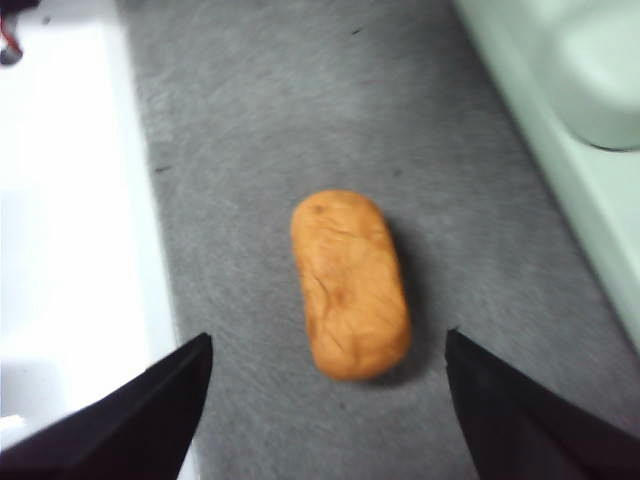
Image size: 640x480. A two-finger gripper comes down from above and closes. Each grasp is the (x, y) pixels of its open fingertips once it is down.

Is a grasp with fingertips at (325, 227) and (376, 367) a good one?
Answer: No

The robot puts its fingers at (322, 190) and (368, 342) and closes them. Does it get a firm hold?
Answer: No

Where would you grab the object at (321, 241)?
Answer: [[284, 302], [416, 274]]

